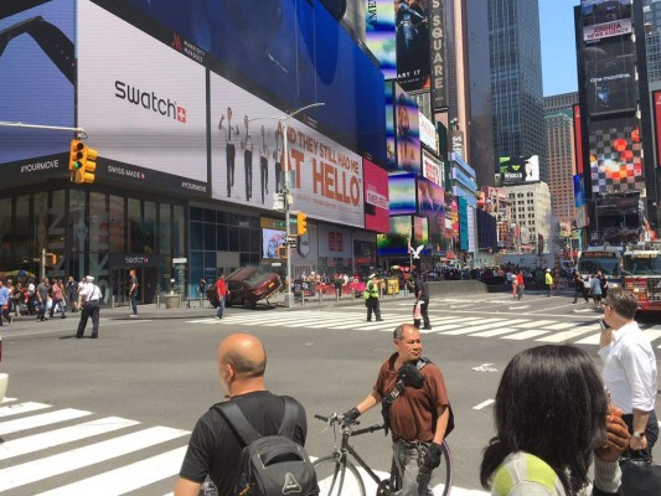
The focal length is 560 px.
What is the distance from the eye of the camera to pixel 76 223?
30.2 meters

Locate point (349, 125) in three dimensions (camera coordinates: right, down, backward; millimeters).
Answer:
(2291, -15105, -68791)

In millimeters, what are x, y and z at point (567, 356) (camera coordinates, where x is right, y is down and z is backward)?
(828, 379, -1957)

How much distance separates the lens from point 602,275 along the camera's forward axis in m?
26.5

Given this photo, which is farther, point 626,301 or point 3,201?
point 3,201

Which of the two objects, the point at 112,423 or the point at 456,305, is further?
the point at 456,305

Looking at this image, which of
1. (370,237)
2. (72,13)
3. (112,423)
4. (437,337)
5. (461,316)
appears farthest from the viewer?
(370,237)

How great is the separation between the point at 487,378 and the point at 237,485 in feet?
27.7

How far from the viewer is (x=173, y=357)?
500 inches

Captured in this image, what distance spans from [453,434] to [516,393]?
496 centimetres

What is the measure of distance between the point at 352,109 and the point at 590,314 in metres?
52.1

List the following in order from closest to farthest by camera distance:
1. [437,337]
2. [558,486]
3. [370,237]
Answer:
[558,486] → [437,337] → [370,237]

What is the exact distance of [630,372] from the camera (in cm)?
382

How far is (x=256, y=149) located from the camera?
44.8m

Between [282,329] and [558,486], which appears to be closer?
[558,486]

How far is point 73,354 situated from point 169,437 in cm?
814

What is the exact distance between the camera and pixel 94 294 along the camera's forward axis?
16.9 meters

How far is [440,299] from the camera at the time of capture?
1549 inches

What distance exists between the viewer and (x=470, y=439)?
6356 mm

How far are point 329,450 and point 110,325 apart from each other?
17.3 meters

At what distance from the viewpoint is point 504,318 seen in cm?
2204

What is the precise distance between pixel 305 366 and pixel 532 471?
382 inches

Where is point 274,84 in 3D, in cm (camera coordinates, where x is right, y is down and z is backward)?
(-513, -1497, -5096)
